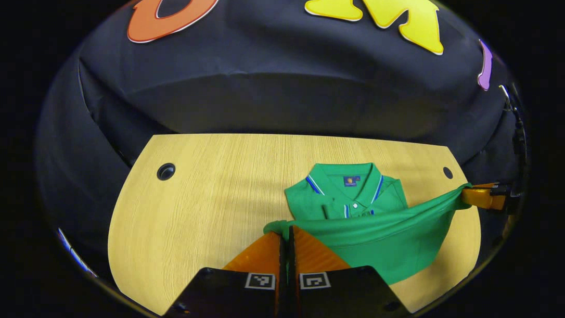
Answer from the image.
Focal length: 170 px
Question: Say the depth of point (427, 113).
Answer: 0.311 m from the camera.

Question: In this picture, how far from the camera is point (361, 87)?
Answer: About 0.296 m from the camera.

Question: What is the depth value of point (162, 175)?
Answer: That's 0.329 m.

